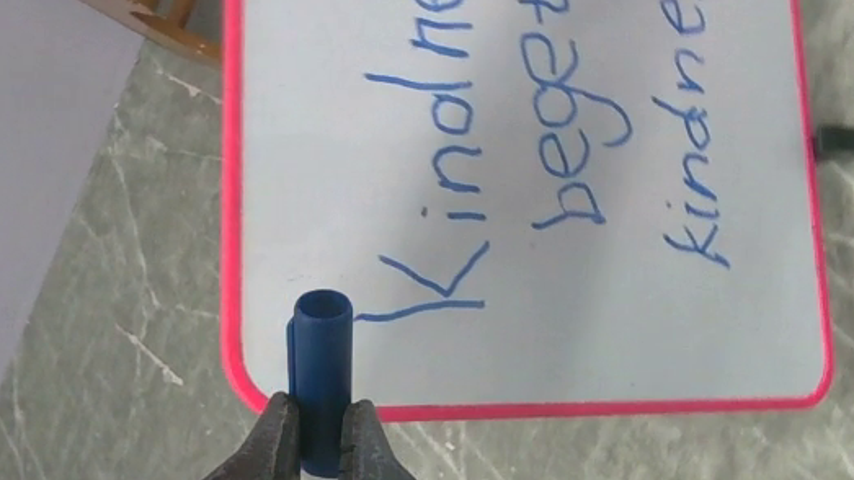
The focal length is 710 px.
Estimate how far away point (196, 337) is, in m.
0.597
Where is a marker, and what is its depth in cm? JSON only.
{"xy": [320, 324], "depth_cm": 12.6}
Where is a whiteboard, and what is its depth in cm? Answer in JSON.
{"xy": [518, 165], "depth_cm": 28.4}
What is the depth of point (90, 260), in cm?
67.8
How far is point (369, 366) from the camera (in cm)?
25.0
